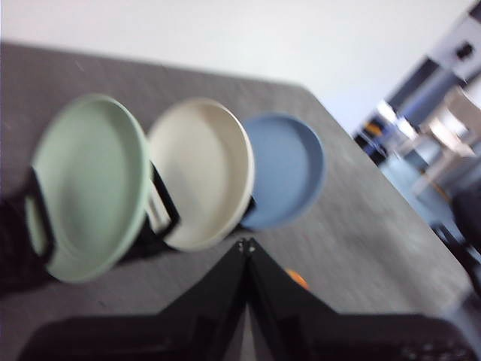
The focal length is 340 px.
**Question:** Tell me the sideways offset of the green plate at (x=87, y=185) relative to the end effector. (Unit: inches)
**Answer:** Approximately 7in to the left.

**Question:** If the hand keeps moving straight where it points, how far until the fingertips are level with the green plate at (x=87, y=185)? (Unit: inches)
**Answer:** Approximately 10in.

